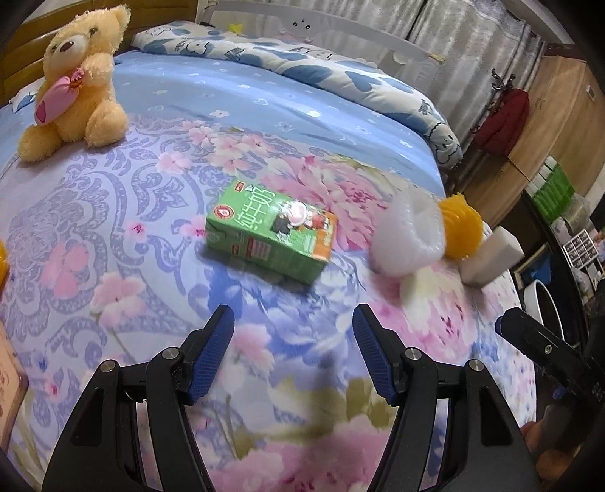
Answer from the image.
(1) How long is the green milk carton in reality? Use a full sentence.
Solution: Measured end to end, the green milk carton is approximately 0.084 meters.
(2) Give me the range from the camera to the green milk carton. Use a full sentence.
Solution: Seen from the camera, the green milk carton lies at a depth of 0.147 meters.
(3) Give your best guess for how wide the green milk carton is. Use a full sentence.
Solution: To grasp the green milk carton, the gripper must open about 0.056 meters.
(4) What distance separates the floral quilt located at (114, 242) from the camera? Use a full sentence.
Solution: The depth of the floral quilt is 0.143 meters.
